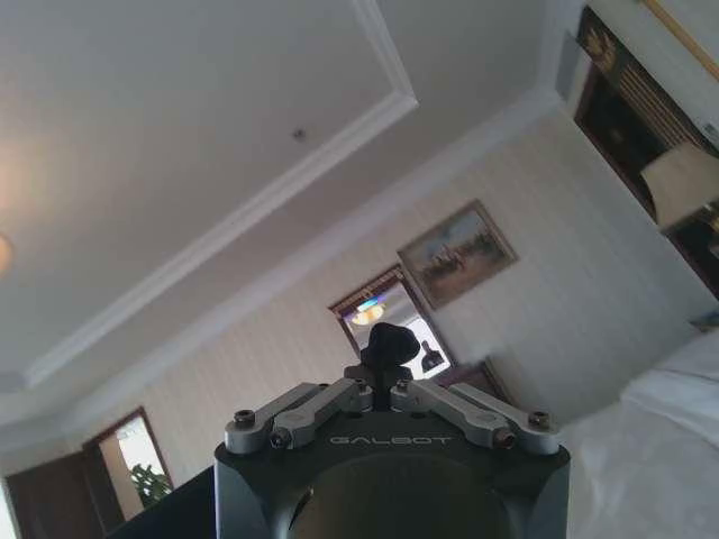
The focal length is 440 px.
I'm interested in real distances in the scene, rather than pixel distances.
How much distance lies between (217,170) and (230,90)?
593mm

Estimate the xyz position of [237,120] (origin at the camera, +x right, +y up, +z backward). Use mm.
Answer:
(-626, 817, -2342)

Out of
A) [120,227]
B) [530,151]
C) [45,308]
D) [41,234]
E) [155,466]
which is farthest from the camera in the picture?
[155,466]

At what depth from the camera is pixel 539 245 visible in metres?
3.393

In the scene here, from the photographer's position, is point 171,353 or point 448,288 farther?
point 171,353

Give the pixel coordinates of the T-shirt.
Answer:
(157, 511)

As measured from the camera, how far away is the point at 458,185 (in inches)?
143.66

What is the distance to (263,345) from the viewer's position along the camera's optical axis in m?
4.072

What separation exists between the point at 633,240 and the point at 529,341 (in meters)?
1.042

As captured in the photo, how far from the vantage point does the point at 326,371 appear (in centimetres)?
384.2

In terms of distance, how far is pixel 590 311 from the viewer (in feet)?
10.582

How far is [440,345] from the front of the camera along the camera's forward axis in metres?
3.524

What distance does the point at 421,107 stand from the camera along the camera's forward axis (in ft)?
9.607

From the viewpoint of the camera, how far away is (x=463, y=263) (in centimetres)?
356.4

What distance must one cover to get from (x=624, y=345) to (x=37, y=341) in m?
4.326

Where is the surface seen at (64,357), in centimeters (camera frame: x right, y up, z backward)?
(-233.7, -67.9, -351.3)

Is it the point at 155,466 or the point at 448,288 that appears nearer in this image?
the point at 448,288

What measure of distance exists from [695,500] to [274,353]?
3.563 m
